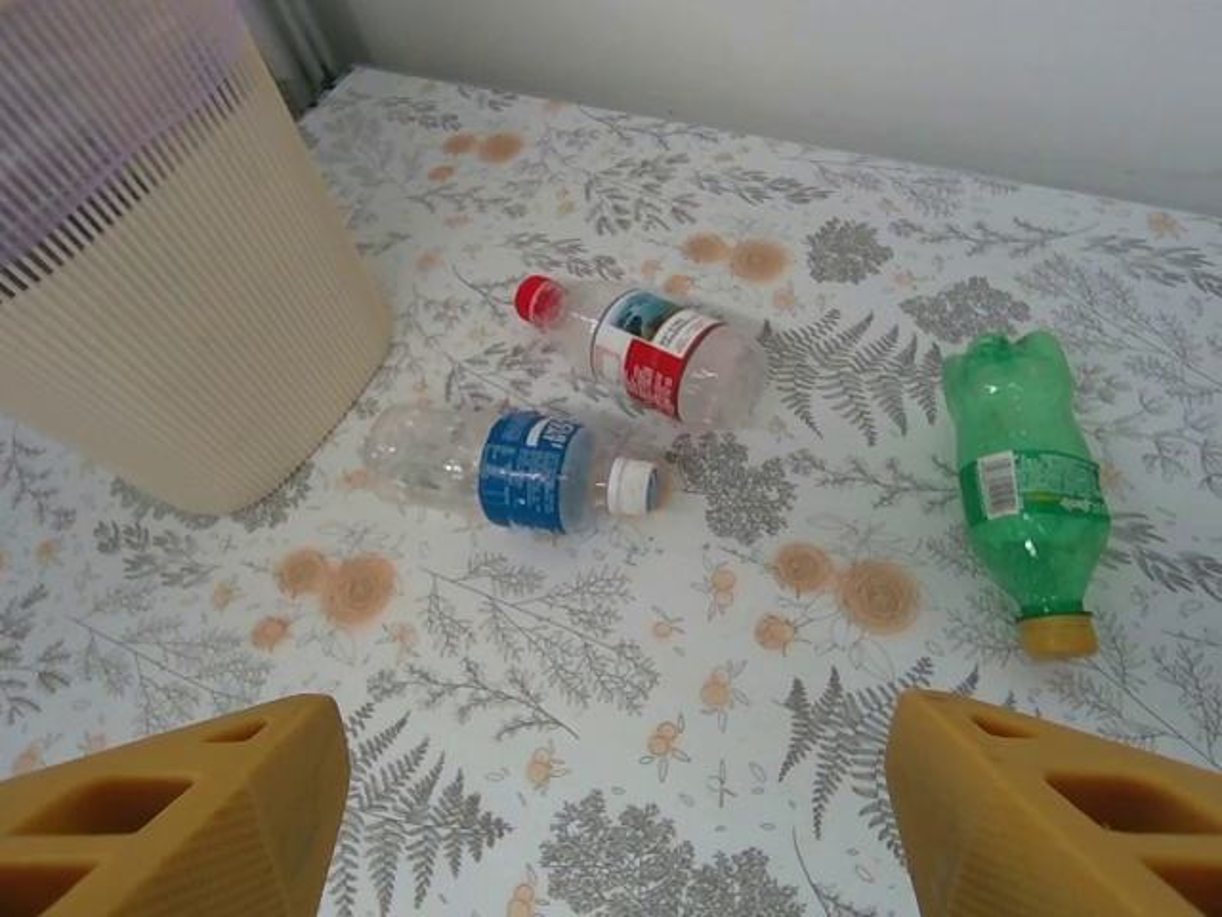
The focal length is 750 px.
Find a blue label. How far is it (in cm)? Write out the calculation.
Location: (527, 444)
Edges: (517, 527), (536, 414)
Size in pixels = √((536 - 517)² + (527 - 414)²) = 115 px
True size ≈ 6.2 cm
Distance from the camera = focal length · true size / size in pixels = 750 · 6.2 / 115 = 40.4 cm
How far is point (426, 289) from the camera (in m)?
0.57
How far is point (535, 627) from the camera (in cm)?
41.0
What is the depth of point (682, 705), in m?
0.38
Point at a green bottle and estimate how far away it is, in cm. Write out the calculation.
Location: (1028, 472)
Edges: (1003, 337), (1064, 656)
Size in pixels = √((1064 - 1003)² + (656 - 337)²) = 325 px
True size ≈ 15.8 cm
Distance from the camera = focal length · true size / size in pixels = 750 · 15.8 / 325 = 36.5 cm
